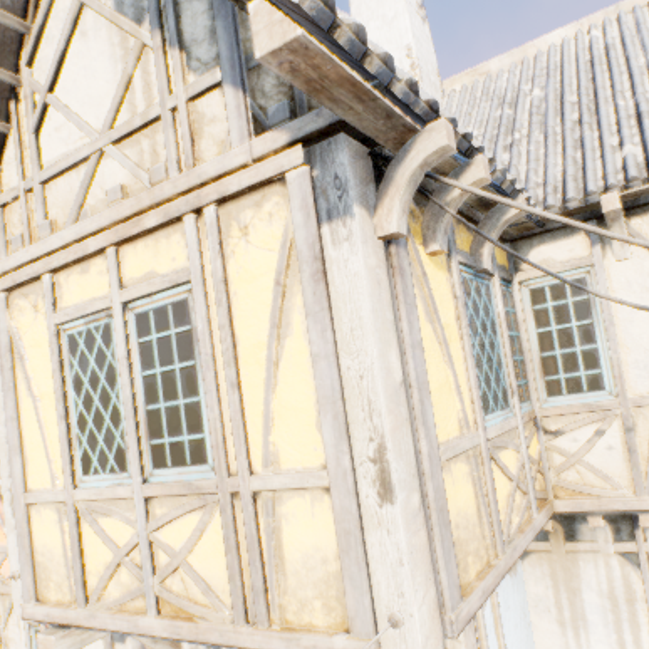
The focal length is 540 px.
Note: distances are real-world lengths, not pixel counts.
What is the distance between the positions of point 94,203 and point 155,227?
2.53 ft

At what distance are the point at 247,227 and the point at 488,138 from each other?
4238 millimetres

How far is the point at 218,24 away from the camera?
12.0 feet

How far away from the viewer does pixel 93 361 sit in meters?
4.48

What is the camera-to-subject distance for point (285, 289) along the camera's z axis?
3.37m

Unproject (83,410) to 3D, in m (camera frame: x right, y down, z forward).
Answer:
(-1.91, 0.70, 4.54)

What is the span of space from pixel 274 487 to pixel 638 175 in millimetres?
4065

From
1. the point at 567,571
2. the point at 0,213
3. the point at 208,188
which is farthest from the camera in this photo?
the point at 567,571

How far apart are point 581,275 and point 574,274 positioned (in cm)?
7

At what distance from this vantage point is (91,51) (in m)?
4.52

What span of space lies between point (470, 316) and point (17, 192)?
4.00 meters

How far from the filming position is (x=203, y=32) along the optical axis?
3805mm

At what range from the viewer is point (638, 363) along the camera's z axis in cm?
483

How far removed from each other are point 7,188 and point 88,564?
3.33m

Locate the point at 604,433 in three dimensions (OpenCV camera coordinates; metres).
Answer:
(2.78, 1.08, 4.97)

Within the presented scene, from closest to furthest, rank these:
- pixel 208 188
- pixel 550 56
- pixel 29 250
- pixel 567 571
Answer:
1. pixel 208 188
2. pixel 29 250
3. pixel 567 571
4. pixel 550 56

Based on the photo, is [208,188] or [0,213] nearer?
[208,188]

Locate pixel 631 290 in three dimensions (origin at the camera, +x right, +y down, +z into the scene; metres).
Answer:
(2.98, -0.32, 4.90)

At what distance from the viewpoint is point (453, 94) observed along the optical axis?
8061 millimetres

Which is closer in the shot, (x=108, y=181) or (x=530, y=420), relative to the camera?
(x=108, y=181)

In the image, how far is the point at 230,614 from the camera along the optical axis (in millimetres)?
3527

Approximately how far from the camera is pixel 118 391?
4283mm

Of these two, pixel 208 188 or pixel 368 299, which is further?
pixel 208 188
